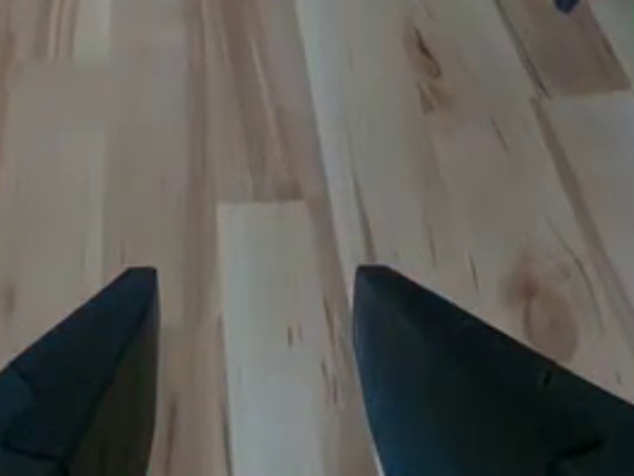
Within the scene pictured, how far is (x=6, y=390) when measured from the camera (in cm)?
6.7

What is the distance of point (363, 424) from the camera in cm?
25.8

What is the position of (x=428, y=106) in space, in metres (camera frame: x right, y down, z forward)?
(0.045, -0.055, 0.330)

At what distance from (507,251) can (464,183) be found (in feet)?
0.105

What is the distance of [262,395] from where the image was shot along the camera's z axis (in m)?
0.261

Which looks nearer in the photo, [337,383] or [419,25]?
[337,383]

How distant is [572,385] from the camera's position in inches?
3.01

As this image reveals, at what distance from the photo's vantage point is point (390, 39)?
0.351 m

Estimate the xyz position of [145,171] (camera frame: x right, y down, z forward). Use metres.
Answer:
(-0.069, -0.027, 0.306)

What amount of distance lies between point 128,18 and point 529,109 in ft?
0.600

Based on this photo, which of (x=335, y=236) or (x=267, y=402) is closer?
(x=267, y=402)

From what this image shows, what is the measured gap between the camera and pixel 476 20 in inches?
14.13

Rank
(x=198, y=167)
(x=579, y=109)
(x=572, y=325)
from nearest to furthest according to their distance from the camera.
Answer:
1. (x=572, y=325)
2. (x=198, y=167)
3. (x=579, y=109)

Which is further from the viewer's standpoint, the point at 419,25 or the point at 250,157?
the point at 419,25

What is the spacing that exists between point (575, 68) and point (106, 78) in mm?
202

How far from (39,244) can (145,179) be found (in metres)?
0.049

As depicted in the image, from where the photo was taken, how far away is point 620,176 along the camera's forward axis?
0.315 meters

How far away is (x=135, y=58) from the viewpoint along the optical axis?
0.339 m

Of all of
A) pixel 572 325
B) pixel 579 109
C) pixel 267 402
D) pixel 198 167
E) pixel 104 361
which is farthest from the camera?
pixel 579 109

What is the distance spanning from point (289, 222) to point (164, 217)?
0.157 ft

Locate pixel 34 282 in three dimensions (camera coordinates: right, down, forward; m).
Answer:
(-0.104, 0.017, 0.277)

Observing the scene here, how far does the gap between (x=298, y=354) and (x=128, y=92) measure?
0.458 feet

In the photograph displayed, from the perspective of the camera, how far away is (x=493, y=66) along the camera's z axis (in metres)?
0.344
